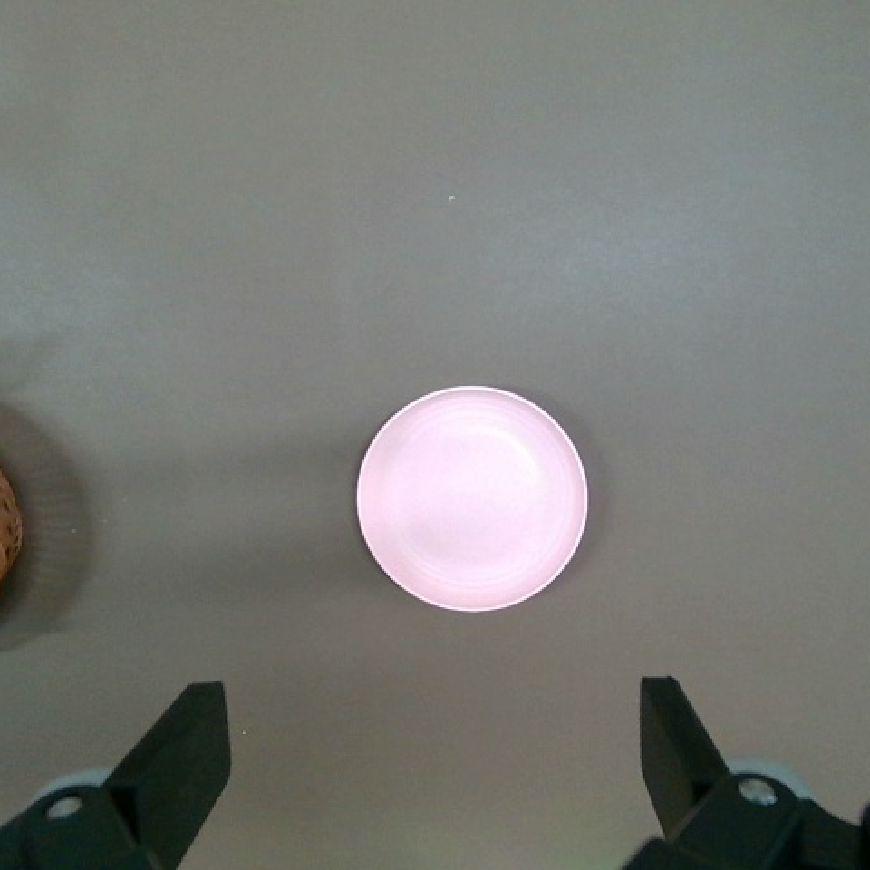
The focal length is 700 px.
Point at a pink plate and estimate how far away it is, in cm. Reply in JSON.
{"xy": [470, 493], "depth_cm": 61.7}
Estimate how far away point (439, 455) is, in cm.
61.2
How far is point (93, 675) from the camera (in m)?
0.66
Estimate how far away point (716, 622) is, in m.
0.64
